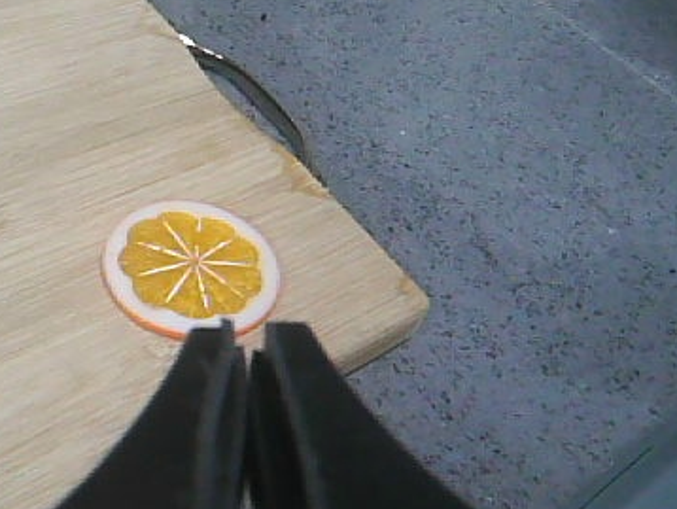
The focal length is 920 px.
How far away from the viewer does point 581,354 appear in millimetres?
347

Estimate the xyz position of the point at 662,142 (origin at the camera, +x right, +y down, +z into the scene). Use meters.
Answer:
(0.149, -0.052, 0.445)

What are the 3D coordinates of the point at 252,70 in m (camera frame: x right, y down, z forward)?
(-0.038, -0.082, 0.406)

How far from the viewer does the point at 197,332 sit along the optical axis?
0.120 m

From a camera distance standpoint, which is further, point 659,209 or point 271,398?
point 659,209

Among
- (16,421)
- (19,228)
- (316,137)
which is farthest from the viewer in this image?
(316,137)

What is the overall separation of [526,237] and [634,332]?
0.052 meters

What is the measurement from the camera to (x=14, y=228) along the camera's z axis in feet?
0.982

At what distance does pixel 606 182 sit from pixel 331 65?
0.130 m

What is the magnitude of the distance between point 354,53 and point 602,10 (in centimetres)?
16.1

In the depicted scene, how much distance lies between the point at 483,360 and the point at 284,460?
244 mm

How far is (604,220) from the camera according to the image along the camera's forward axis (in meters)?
0.398

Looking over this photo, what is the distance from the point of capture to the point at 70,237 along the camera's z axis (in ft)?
0.992

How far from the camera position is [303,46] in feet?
1.401

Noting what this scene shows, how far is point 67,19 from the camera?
1.219 feet

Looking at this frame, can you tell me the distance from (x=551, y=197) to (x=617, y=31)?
0.499ft

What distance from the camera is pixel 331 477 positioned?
84 millimetres

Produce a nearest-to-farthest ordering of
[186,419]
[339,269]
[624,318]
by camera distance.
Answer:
1. [186,419]
2. [339,269]
3. [624,318]

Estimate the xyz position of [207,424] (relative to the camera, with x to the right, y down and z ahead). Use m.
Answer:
(-0.013, 0.017, 0.095)

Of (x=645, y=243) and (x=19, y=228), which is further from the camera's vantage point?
(x=645, y=243)

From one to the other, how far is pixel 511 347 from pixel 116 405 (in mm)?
144

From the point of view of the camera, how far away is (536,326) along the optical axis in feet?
1.149

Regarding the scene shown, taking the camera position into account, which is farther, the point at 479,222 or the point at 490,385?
the point at 479,222
